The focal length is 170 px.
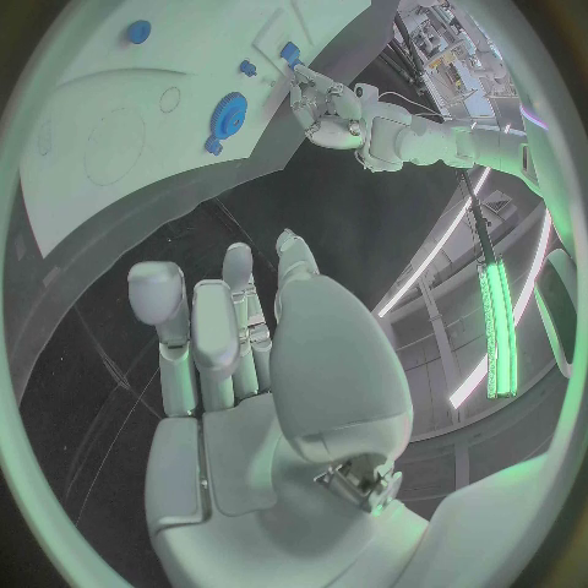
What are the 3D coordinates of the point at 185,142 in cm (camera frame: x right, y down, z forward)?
(-12.2, -14.3, 14.1)

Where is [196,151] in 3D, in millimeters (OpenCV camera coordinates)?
(-122, -152, 169)

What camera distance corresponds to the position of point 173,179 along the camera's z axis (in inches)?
6.90

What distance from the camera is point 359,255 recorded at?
1.081 metres

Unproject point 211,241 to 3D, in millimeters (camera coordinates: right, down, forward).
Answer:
(-384, -206, 756)

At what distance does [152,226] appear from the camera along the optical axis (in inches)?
7.61

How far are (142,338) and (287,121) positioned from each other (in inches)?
29.26

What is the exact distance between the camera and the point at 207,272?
2.399 feet

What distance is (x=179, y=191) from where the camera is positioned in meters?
0.205

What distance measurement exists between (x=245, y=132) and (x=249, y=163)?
0.130m

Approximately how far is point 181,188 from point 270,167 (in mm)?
389

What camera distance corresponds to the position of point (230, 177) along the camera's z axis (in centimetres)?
32.5

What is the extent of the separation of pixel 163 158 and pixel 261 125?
7.90 inches

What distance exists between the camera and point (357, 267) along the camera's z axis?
1.120 m

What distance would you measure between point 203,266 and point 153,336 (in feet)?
1.117

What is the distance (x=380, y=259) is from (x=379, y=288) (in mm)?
206

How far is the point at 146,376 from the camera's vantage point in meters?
0.457

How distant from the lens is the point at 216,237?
775mm
